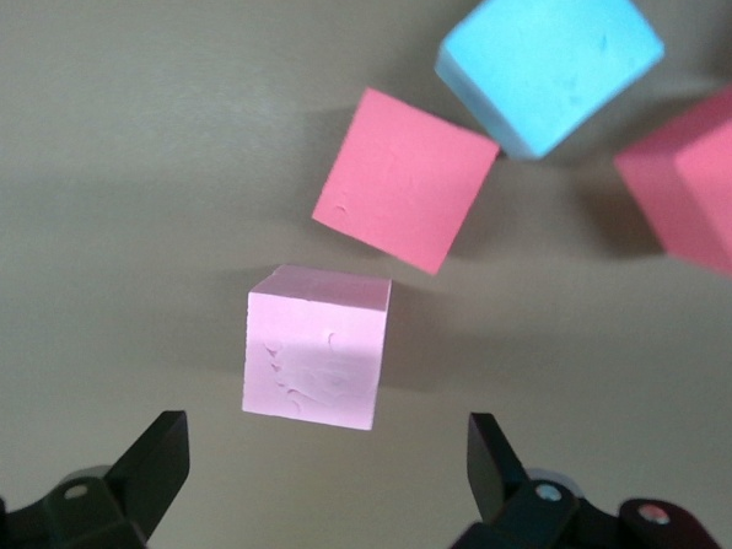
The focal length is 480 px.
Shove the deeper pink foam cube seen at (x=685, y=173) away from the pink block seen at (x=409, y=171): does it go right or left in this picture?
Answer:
right
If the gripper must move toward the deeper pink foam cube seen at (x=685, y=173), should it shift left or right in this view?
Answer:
right
